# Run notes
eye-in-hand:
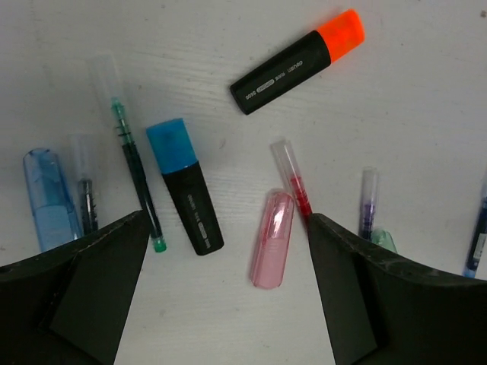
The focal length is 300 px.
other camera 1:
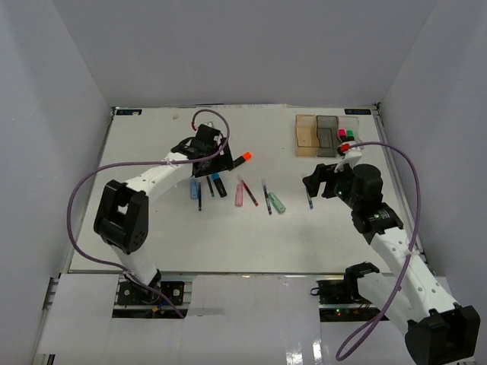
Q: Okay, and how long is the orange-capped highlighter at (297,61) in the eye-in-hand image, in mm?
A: 107
